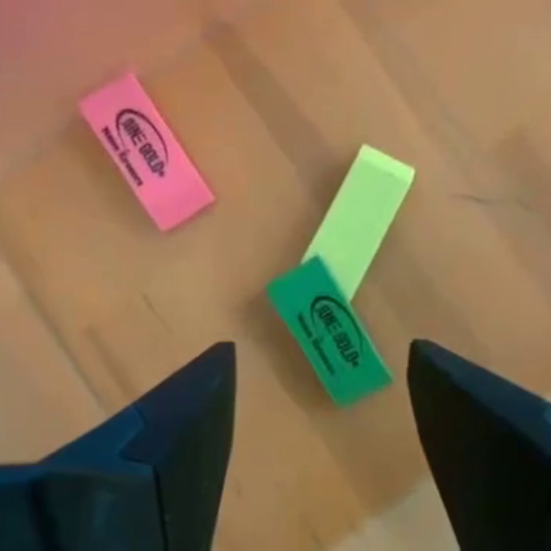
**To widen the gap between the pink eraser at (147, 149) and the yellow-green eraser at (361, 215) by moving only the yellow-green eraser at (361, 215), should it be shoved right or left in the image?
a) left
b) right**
b

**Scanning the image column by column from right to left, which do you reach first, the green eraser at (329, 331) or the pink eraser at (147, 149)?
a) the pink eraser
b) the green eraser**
b

